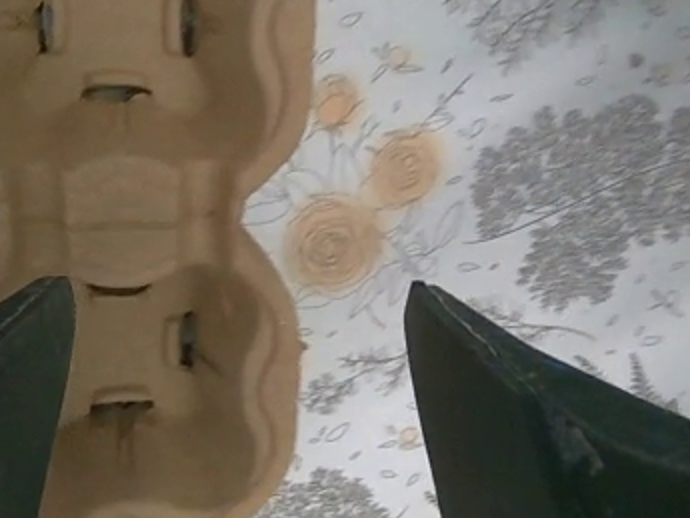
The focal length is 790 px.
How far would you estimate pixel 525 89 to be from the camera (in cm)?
31.7

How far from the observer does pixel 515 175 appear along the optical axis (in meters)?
0.327

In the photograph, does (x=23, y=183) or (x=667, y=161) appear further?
(x=667, y=161)

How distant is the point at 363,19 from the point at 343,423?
0.163 metres

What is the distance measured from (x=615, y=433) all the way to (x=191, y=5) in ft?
0.630

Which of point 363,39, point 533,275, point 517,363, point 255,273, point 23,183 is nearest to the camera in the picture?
point 517,363

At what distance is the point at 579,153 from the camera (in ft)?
1.092

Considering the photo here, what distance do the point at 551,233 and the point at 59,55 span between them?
0.690ft

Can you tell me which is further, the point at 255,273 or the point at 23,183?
the point at 255,273

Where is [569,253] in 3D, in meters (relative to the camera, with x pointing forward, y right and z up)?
(0.345, 0.093, 0.003)

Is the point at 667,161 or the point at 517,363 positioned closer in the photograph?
the point at 517,363

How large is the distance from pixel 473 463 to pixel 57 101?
176mm

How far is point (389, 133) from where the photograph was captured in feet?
1.001

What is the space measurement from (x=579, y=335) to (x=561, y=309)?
0.016 metres

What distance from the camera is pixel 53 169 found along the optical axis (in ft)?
0.692

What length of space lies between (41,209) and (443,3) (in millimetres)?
170

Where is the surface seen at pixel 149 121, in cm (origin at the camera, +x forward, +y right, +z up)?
(23.3, -6.0, 4.2)

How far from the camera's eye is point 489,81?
312 millimetres

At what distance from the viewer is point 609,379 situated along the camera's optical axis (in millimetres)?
369

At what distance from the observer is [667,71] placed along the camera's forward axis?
335 mm

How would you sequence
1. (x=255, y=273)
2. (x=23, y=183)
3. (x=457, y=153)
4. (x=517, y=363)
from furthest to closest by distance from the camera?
(x=457, y=153) → (x=255, y=273) → (x=23, y=183) → (x=517, y=363)

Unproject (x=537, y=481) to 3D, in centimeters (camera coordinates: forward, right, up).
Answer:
(9.0, 2.0, -2.4)

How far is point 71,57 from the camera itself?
23.4cm
